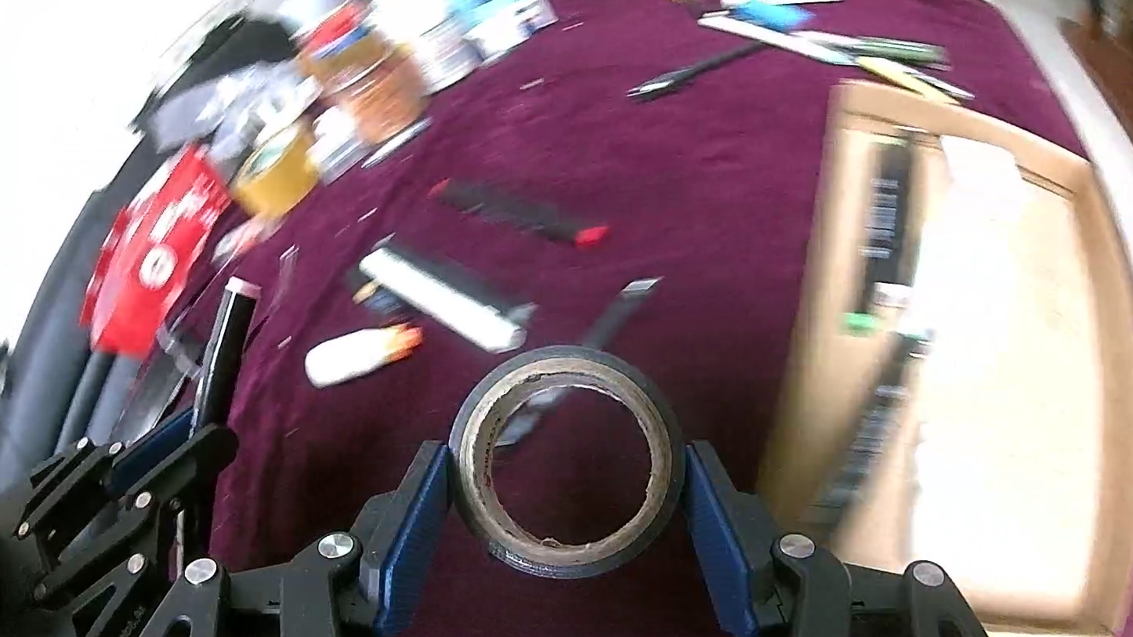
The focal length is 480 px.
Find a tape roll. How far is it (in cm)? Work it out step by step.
Position in the image: (550, 368)
Edges: (456, 471), (683, 451)
Span in pixels = √((683 - 456)² + (471 - 451)²) = 228 px
Actual span ≈ 5.5 cm
Distance from the camera = focal length × actual span / span in pixels = 480 × 5.5 / 228 = 11.6 cm
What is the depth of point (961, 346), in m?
0.171
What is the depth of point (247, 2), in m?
1.142
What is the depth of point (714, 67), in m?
0.346
